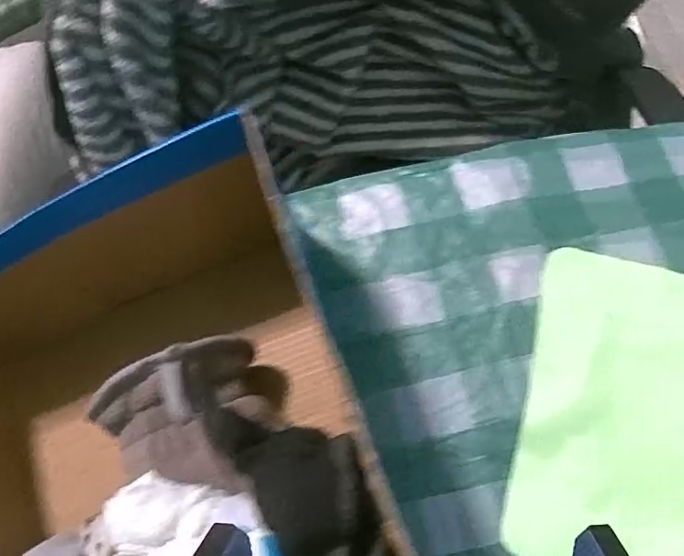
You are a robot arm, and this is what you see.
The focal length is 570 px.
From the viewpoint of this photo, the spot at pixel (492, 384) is eleven inches away.
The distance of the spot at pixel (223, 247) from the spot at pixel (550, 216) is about seven inches.
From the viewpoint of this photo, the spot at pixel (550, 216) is twelve inches away.
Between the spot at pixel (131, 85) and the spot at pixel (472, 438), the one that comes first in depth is the spot at pixel (472, 438).
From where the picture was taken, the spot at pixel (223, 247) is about twelve inches away.
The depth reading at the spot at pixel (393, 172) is thirteen inches.
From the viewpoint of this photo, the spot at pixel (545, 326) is eleven inches away.
